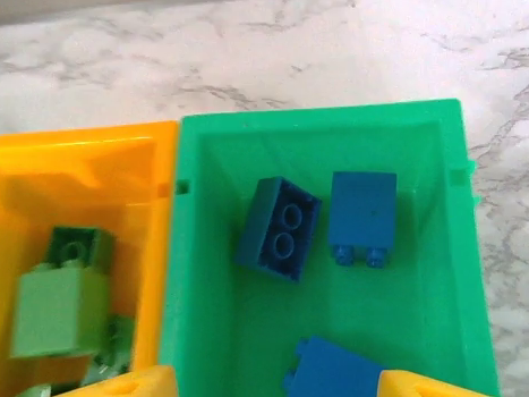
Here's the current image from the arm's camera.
[request] Would the gripper fingertips undershoot the orange-yellow bin at (17, 186) given a forward move of 24 centimetres?
[reply] no
[request] To bring the orange-yellow bin at (17, 186) to the blue brick at (361, 227), is the motion to the right or to the left in the image?
[reply] right
[request] Which vertical direction in the frame gets the blue lego at (334, 382) over to the orange-yellow bin at (17, 186)?
[reply] up
[request] When the blue brick at (361, 227) is moved to the blue lego at (334, 382), is the motion up or down in the image?
[reply] down
[request] Seen in this image, does the blue lego at (334, 382) lie right or left of the gripper?
[reply] right
